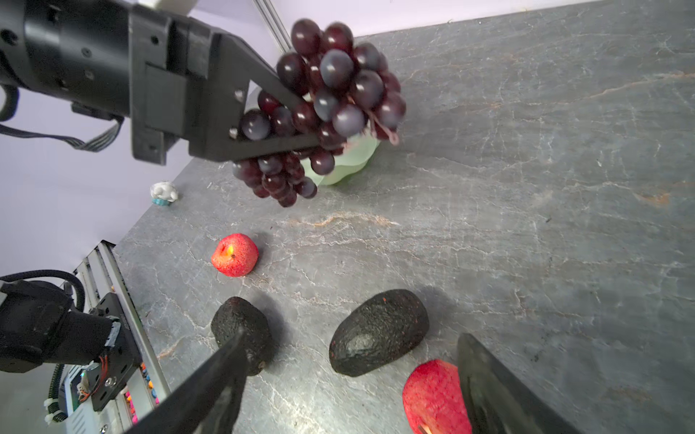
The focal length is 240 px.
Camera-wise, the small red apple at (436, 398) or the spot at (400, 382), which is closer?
the small red apple at (436, 398)

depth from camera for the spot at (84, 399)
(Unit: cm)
33.6 centimeters

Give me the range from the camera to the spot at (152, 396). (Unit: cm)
31.4 centimeters

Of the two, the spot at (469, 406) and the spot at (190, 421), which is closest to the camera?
the spot at (190, 421)

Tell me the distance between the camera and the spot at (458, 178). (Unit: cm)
28.8 centimeters

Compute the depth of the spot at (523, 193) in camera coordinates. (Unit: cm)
24.9 centimeters

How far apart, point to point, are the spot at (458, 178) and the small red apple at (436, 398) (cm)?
21.1 centimeters

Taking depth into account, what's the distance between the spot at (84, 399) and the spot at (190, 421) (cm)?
46.7 centimeters

